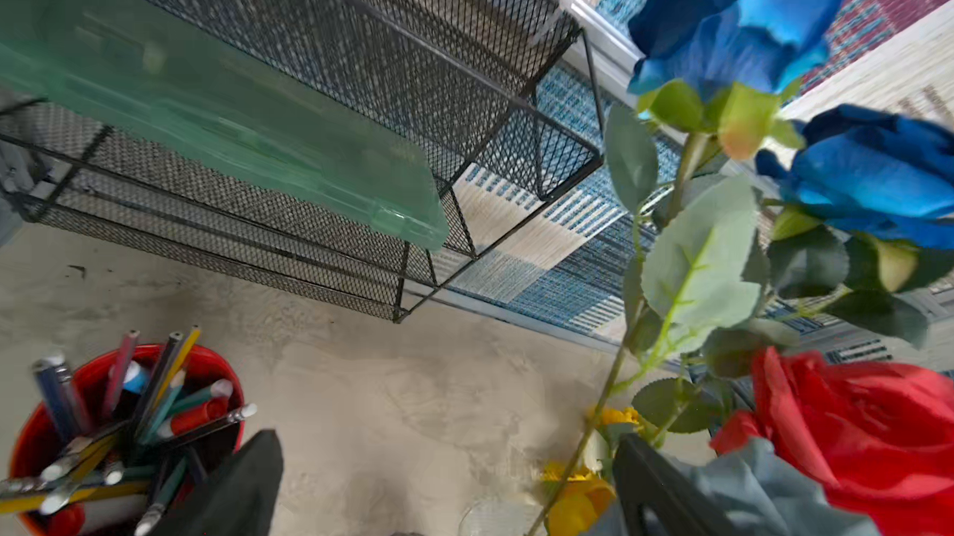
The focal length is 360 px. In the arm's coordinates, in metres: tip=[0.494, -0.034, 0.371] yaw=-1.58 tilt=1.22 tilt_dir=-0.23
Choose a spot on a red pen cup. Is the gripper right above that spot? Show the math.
Red pen cup: at (39, 447)
Spot straight below the gripper: (265, 532)
Offset right in the picture ≈ -0.142 m
Offset up in the picture ≈ 0.025 m
Picture right, in the arm's axes = (cos(yaw), sin(yaw)) = (cos(-1.58), sin(-1.58)) = (-0.009, -1.000)
Picture up, in the arm's axes = (-sin(yaw), cos(yaw)) = (1.000, -0.009)
Move = offset right × picture right + offset up × picture up = -0.142 × (-0.009, -1.000) + 0.025 × (1.000, -0.009) = (0.026, 0.142) m
Goal = tip + move = (0.494, -0.034) + (0.026, 0.142) = (0.520, 0.108) m
Distance to move = √(0.026² + 0.142²) = 0.144 m
Lined up (within 0.02 m)? 0.144 ≥ 0.02, so no
